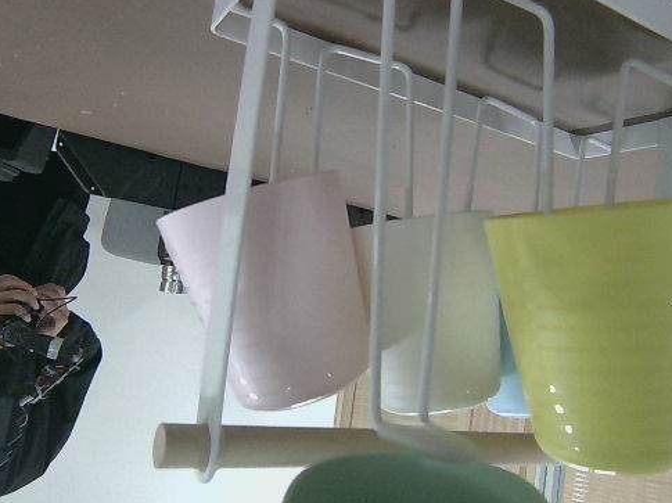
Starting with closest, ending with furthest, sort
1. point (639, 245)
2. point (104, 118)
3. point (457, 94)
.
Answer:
point (639, 245), point (457, 94), point (104, 118)

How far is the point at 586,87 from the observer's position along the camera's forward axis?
309 mm

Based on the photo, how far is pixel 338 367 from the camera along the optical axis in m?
0.243

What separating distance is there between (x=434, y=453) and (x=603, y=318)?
0.063 meters

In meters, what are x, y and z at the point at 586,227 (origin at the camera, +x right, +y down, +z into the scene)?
(0.072, -0.007, 0.182)

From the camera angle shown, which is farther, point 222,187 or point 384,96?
point 222,187

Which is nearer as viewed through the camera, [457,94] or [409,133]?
[409,133]

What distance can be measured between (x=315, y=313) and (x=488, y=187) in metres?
0.342

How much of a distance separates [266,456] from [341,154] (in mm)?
330

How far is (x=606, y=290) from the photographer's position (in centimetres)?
18.2

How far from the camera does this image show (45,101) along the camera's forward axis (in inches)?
18.56

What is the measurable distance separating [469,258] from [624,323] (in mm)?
91

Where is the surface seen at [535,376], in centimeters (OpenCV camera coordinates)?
(6.4, 4.0, 20.6)

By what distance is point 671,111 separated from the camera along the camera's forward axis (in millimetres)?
319

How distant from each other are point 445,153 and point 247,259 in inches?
3.07

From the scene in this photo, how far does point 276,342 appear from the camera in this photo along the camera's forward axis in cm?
23.5

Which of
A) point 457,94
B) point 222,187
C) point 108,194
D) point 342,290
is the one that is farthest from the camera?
point 222,187

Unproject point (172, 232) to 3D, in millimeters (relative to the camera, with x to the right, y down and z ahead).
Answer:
(-60, -7, 242)

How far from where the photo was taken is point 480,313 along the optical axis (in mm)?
269

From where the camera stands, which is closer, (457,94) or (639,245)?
(639,245)

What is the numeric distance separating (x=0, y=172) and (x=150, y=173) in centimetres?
13.2

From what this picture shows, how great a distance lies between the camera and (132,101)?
1.447ft

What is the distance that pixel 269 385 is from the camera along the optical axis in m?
0.241
